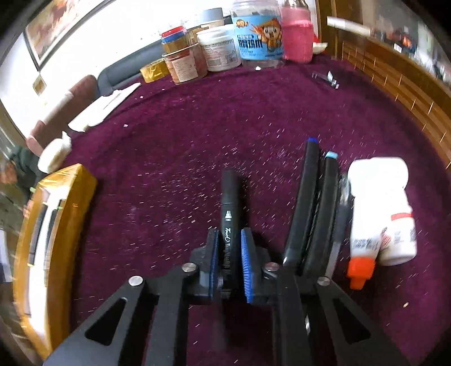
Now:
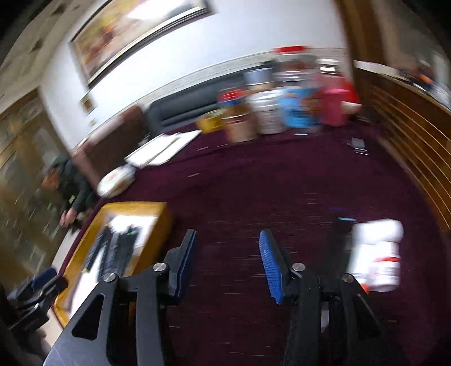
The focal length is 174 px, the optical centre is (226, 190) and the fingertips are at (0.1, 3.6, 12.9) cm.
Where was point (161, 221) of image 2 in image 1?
[77, 189]
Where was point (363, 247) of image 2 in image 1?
[360, 199]
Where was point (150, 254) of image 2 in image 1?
[69, 231]
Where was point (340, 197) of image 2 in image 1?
[313, 131]
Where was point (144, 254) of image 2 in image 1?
[60, 230]
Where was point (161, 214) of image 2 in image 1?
[75, 179]
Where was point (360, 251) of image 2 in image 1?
[358, 206]
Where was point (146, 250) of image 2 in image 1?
[62, 226]
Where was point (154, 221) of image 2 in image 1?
[69, 190]
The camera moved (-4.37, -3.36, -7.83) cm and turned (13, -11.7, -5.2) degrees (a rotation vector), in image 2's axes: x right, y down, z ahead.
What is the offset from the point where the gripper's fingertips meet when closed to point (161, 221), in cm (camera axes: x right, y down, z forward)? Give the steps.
In image 1: (77, 189)
Lens distortion: too large to triangulate
Depth ≈ 28.5 cm
Right of the camera ≈ -11.4 cm
Down from the camera ≈ 5.5 cm
Offset = (right, down, depth) − fingertips = (-11.4, 5.5, 28.5) − (0.1, 3.6, 12.9) = (-11.5, 1.9, 15.6) cm
Between the fingers? no
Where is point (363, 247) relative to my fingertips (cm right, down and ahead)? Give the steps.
In image 1: (360, 199)
Lens distortion: too large to triangulate
Depth ≈ 16.9 cm
Right of the camera ≈ 18.3 cm
Down from the camera ≈ 7.6 cm
Offset = (right, down, depth) − fingertips = (18.3, 7.6, 16.9) − (0.1, 3.6, 12.9) = (18.2, 4.0, 4.0) cm
Between the fingers? no
